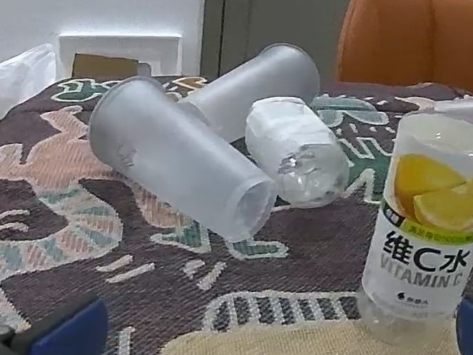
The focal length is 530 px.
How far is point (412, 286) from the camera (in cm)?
27.8
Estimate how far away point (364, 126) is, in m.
0.624
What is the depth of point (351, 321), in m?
0.317
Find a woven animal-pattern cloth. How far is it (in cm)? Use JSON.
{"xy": [228, 342], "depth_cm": 28.7}
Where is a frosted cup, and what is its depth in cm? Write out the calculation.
Location: (138, 132)
Edges: (154, 193), (209, 129)
Span in pixels = √((209 - 154)² + (193 - 129)²) = 84 px
Physical span ≈ 6.4 cm
Depth = focal length × physical span / span in pixels = 530 × 6.4 / 84 = 40.4 cm
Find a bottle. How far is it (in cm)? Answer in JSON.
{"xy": [446, 168], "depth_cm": 24.9}
